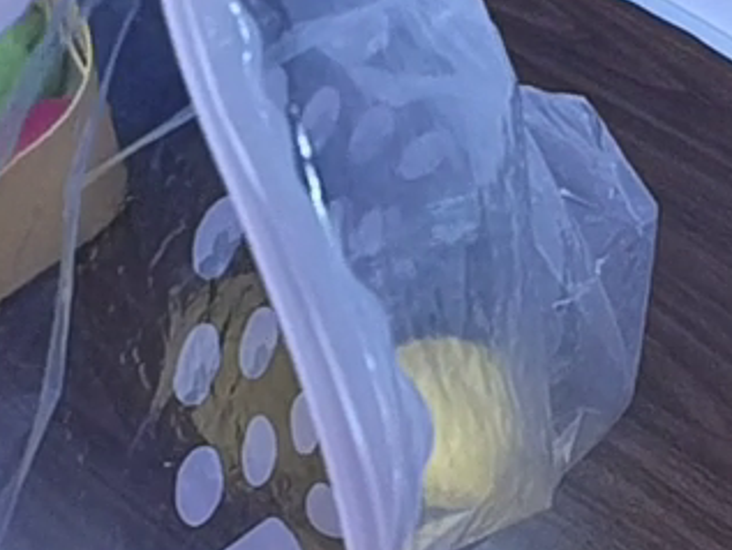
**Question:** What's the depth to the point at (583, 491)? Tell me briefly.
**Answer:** 377 mm.

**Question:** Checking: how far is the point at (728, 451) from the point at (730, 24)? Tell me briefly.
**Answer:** Looks like 300 mm.

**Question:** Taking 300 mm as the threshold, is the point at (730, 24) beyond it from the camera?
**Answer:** yes

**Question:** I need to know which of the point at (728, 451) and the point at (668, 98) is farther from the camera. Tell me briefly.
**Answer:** Probably the point at (668, 98).

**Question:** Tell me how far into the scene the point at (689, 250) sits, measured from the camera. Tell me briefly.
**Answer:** I'd say 428 mm.

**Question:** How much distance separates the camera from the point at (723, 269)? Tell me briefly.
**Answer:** Roughly 423 mm.

